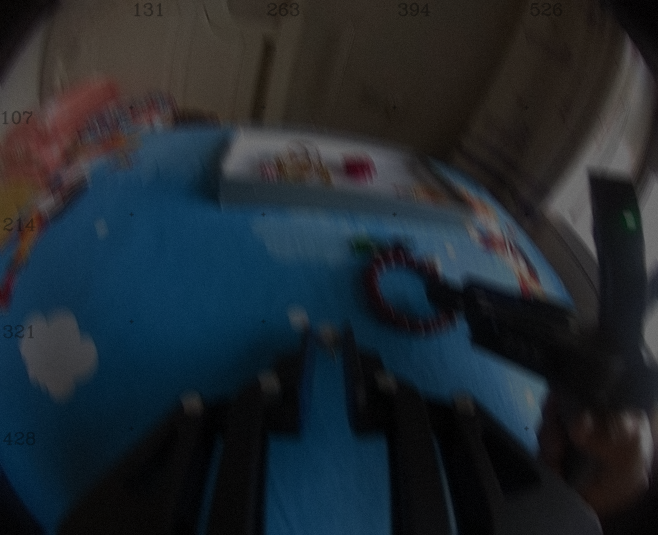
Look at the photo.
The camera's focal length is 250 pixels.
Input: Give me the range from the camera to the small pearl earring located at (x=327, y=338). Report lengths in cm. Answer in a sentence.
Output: From the lens, the small pearl earring located at (x=327, y=338) is about 12.0 centimetres away.
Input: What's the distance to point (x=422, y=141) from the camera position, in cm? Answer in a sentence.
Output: Point (x=422, y=141) has a depth from the camera of 85.8 centimetres.
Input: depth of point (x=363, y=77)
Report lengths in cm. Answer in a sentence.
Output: The camera depth at point (x=363, y=77) is 70.4 centimetres.
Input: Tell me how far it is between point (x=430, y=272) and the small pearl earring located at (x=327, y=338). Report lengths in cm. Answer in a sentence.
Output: The vector from point (x=430, y=272) to the small pearl earring located at (x=327, y=338) has a length of 12.1 centimetres.
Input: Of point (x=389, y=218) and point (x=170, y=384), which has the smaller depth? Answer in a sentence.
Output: For point (x=389, y=218) versus point (x=170, y=384), closer to the camera is point (x=170, y=384).
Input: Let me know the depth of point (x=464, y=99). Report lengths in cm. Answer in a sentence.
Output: In this image, the depth of point (x=464, y=99) is roughly 70.3 centimetres.
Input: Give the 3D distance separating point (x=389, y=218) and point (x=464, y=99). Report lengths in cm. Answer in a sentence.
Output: The distance of point (x=389, y=218) from point (x=464, y=99) is about 88.7 centimetres.
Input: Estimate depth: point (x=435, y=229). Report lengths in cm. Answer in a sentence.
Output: By my estimate, point (x=435, y=229) is 26.8 centimetres from the camera.
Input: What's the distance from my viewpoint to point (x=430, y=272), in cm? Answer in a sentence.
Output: From where the picture was taken, point (x=430, y=272) is about 19.9 centimetres away.
